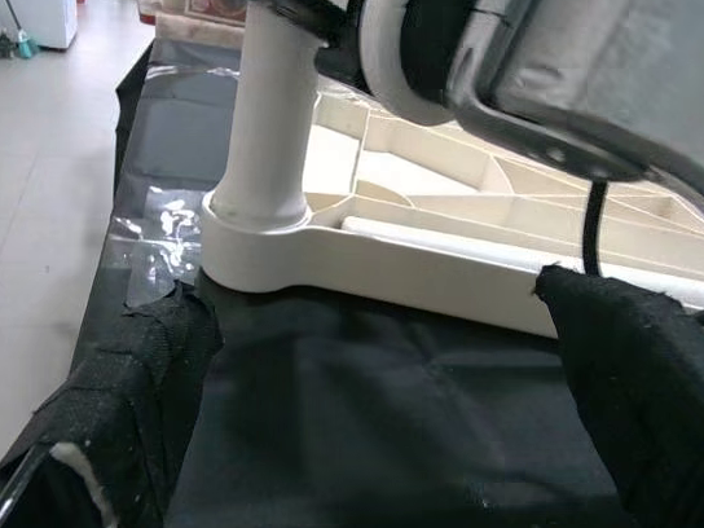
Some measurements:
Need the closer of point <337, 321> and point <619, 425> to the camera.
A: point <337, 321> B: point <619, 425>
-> B
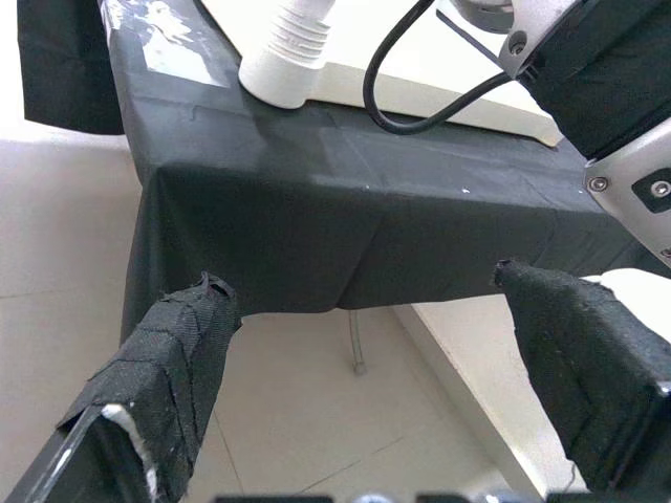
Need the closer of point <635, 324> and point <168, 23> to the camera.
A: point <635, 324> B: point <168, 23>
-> A
